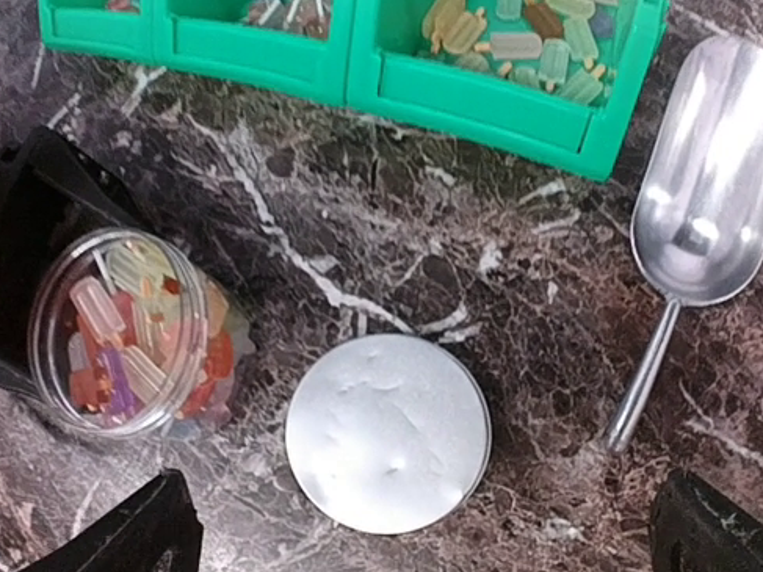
Which way should the wrist camera pan, left or right, to push the jar seen at [140, 340] out of the image soonest?
Options: right | left

right

In the camera image, is it false that the metal scoop seen at [716, 176] isn't on the jar seen at [140, 340]'s left?
Options: yes | no

no

To tow the metal scoop seen at [716, 176] over to the round silver lid seen at [386, 438], which way should the robot drag it, right or left?
Options: left | right

left

